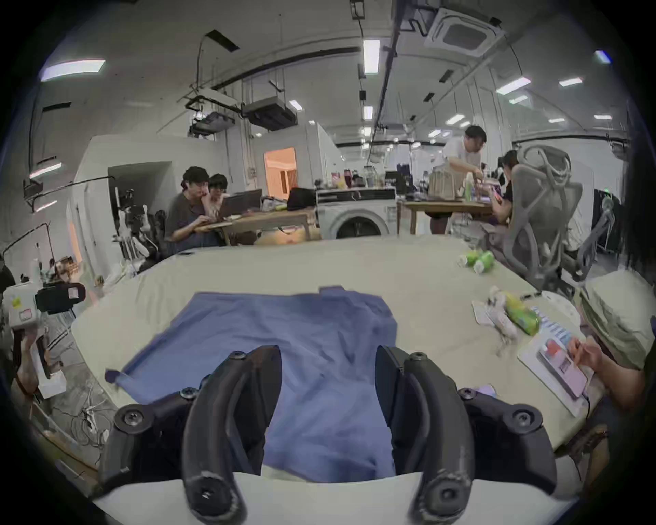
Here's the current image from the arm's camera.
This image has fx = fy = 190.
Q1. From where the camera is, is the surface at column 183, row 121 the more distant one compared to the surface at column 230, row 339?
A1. Yes.

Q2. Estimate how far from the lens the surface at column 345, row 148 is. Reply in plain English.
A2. The picture puts the surface at column 345, row 148 at a depth of 7.15 metres.

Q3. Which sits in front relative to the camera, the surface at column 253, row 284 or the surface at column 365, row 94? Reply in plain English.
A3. Between the surface at column 365, row 94 and the surface at column 253, row 284, the nearer to the camera turns out to be the surface at column 253, row 284.

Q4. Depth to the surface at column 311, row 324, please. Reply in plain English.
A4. The distance from the camera to the surface at column 311, row 324 comes out to 0.43 metres.

